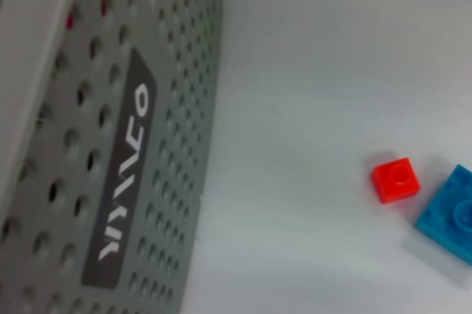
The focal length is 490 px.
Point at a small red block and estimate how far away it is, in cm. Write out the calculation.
Position in the image: (395, 179)
Endpoints: (389, 163), (401, 198)
Apparent span = √((401 - 389)² + (198 - 163)²) = 37 px
Real span ≈ 1.6 cm
Distance = focal length × real span / apparent span = 490 × 1.6 / 37 = 21.2 cm
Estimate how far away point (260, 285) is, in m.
0.214
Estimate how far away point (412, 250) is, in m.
0.214
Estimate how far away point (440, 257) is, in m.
0.212
